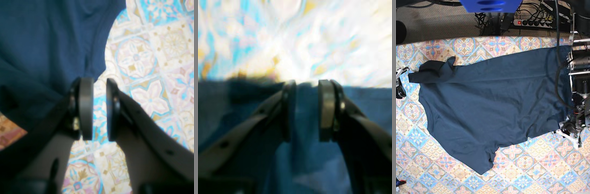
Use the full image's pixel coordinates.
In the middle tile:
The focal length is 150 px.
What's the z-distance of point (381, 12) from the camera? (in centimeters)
13.9 cm.
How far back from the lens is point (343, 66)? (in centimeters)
14.1 cm.
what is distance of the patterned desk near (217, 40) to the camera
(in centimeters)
13.9 cm.
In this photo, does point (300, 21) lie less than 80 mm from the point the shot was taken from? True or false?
False.
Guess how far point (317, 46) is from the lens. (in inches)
5.5 in.
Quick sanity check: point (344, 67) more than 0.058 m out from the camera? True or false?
True.
